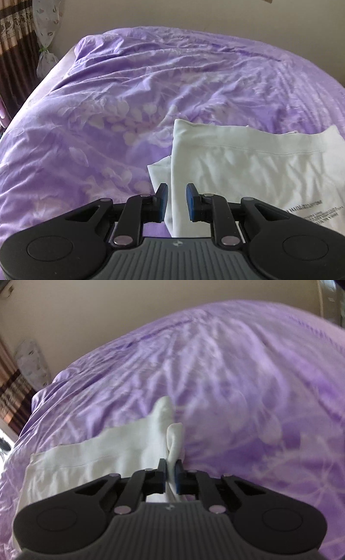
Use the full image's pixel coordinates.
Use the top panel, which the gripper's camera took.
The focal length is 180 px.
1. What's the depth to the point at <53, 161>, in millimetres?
260 mm.
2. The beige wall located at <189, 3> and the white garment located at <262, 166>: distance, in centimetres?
161.2 cm.
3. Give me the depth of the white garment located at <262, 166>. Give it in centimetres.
33.1 cm.
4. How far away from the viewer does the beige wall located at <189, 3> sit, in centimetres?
129.7 cm.
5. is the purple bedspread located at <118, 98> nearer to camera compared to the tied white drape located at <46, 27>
Yes.
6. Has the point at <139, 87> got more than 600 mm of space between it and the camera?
No.
